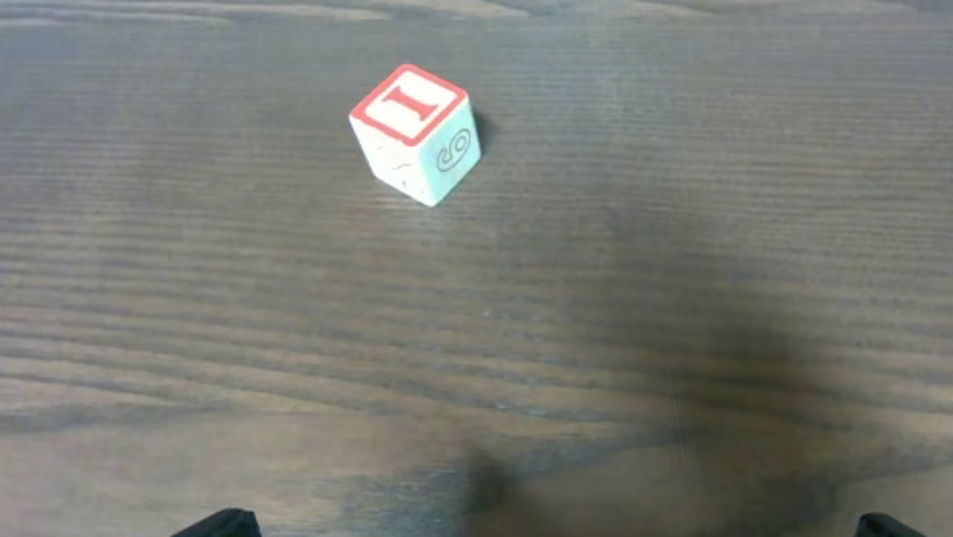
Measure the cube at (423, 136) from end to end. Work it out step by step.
True size ≈ 4.1 cm
Edges: (376, 89), (464, 177)
Size in the image = √((464 − 376)² + (177 − 89)²) = 124 px
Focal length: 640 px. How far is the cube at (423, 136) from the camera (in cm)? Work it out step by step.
Depth = focal length × true size ÷ size in the image = 640 × 4.1 ÷ 124 = 21.2 cm
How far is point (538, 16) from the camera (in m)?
0.27
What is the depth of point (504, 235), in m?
0.22
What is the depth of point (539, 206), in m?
0.22
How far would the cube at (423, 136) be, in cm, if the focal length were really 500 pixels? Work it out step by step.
Depth = focal length × true size ÷ size in the image = 500 × 4.1 ÷ 124 = 16.5 cm
